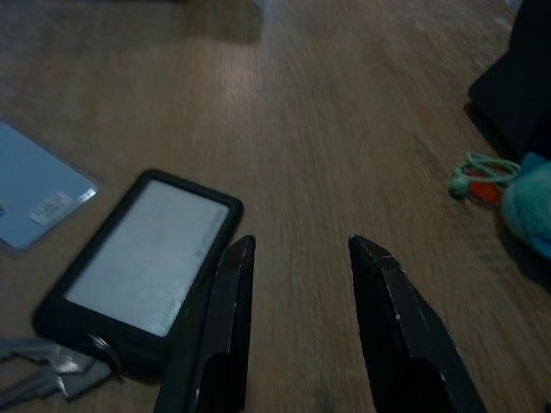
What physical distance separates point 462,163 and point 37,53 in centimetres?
35.3

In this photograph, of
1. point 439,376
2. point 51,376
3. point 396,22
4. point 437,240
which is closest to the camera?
point 439,376

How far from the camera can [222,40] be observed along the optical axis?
0.332m

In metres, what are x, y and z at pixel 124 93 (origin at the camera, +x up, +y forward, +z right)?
(0.091, 0.269, -0.117)

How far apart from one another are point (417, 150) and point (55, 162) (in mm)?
261

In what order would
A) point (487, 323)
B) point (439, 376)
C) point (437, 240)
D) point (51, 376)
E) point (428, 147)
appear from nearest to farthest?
1. point (439, 376)
2. point (51, 376)
3. point (487, 323)
4. point (437, 240)
5. point (428, 147)

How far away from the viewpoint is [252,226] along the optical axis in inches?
8.46

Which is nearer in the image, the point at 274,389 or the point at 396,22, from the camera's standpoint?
the point at 274,389

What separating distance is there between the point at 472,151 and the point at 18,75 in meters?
0.362

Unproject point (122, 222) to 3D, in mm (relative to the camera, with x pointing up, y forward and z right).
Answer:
(-7, 199, -87)

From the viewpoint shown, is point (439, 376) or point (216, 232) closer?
point (439, 376)

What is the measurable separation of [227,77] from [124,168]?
12.7 centimetres

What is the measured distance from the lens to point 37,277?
17.9 centimetres

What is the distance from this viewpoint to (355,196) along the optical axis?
241 mm

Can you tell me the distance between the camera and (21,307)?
0.170 m

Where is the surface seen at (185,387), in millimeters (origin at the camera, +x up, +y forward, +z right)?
(-32, 62, -16)

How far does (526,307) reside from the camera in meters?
0.209

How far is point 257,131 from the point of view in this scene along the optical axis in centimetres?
26.5

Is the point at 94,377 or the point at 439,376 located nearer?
the point at 439,376

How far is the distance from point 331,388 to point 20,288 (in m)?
0.163

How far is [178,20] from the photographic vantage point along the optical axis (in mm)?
342

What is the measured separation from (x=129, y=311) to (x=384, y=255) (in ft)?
0.432

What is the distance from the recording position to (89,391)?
15.4 cm
